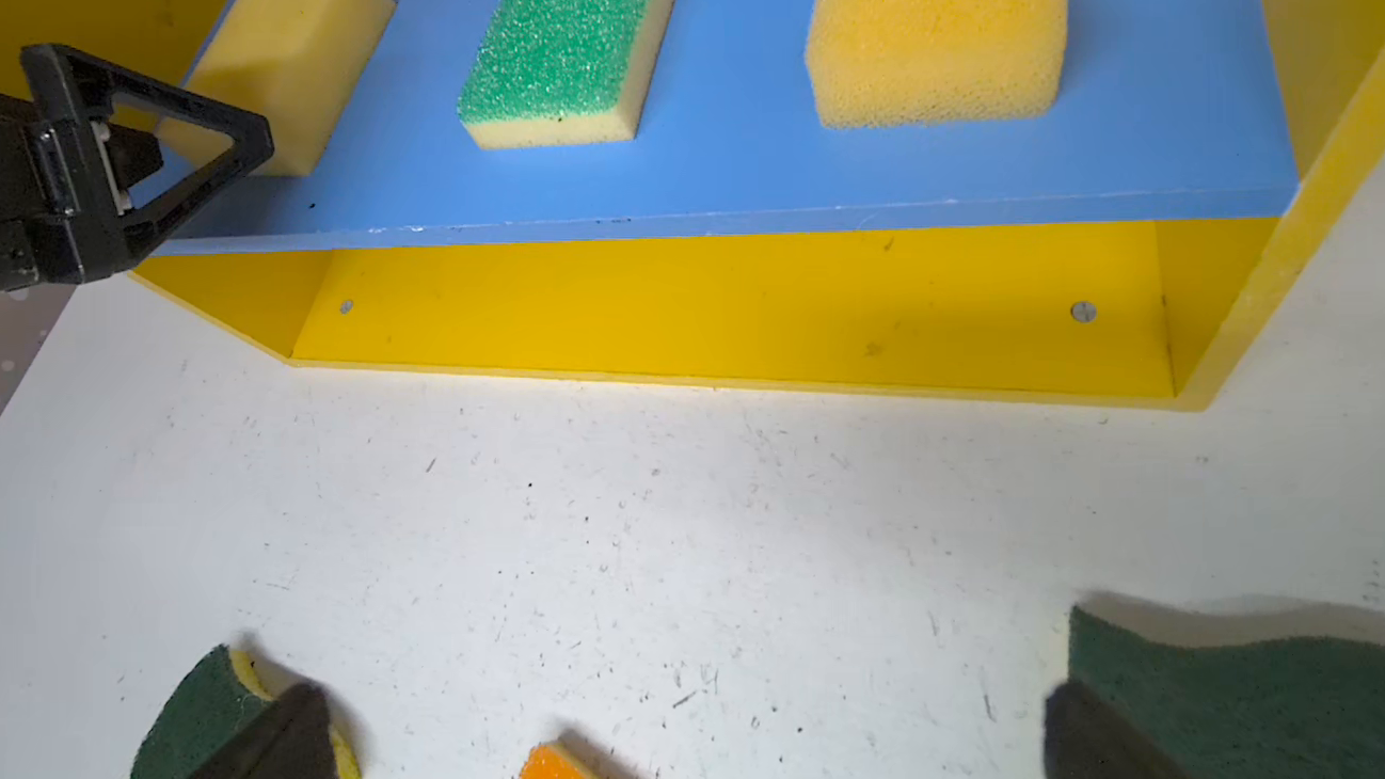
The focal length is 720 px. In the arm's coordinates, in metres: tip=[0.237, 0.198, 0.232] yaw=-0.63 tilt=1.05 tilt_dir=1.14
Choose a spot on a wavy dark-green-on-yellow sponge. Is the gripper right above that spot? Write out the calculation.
Wavy dark-green-on-yellow sponge: at (1334, 737)
Where the gripper would land: (873, 753)
Offset right in the picture ≈ 0.140 m
Offset up in the picture ≈ 0.001 m
Picture right, in the arm's axes = (cos(yaw), sin(yaw)) = (cos(-0.63), sin(-0.63)) = (0.808, -0.589)
Picture up, in the arm's axes = (-sin(yaw), cos(yaw)) = (0.589, 0.808)
Move = offset right * picture right + offset up * picture up = 0.140 * (0.808, -0.589) + 0.001 * (0.589, 0.808) = (0.114, -0.082) m
Goal = tip + move = (0.237, 0.198) + (0.114, -0.082) = (0.351, 0.116) m
Distance to move = sqrt(0.114^2 + (-0.082)^2) = 0.140 m
Lined up (within 0.02 m)? 0.140 >= 0.02, so no
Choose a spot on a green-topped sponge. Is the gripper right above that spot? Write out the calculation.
Green-topped sponge: at (566, 62)
Where the gripper would land: (873, 753)
Offset right in the picture ≈ -0.061 m
Offset up in the picture ≈ 0.199 m
Picture right, in the arm's axes = (cos(yaw), sin(yaw)) = (cos(-0.63), sin(-0.63)) = (0.808, -0.589)
Picture up, in the arm's axes = (-sin(yaw), cos(yaw)) = (0.589, 0.808)
Move = offset right * picture right + offset up * picture up = -0.061 * (0.808, -0.589) + 0.199 * (0.589, 0.808) = (0.068, 0.197) m
Goal = tip + move = (0.237, 0.198) + (0.068, 0.197) = (0.305, 0.395) m
Distance to move = sqrt(0.068^2 + 0.197^2) = 0.208 m
Lined up (within 0.02 m)? 0.208 >= 0.02, so no
